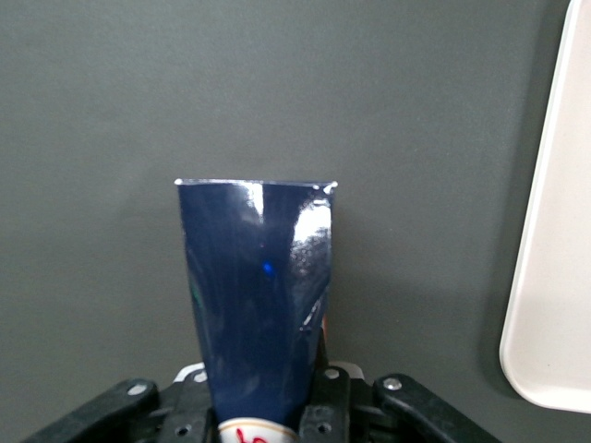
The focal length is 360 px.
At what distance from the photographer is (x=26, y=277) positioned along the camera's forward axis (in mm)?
214

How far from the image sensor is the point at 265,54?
0.200 meters

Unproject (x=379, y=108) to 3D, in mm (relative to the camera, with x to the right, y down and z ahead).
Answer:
(47, -67, 203)

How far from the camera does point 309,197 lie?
0.091 meters

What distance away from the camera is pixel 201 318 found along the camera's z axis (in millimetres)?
97

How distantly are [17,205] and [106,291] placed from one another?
72 millimetres

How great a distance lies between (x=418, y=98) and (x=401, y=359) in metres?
0.156

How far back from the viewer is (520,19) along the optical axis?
0.650ft

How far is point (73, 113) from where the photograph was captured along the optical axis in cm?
20.3

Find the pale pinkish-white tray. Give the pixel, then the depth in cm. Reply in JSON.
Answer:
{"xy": [554, 276], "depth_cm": 21.2}

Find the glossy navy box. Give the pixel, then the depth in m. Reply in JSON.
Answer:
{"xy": [259, 287], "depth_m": 0.093}

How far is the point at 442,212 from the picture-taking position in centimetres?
21.0

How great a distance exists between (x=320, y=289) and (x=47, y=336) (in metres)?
0.207

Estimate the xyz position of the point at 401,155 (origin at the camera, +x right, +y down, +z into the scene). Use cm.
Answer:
(5.9, -4.1, 20.6)

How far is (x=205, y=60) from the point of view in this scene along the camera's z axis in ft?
0.657
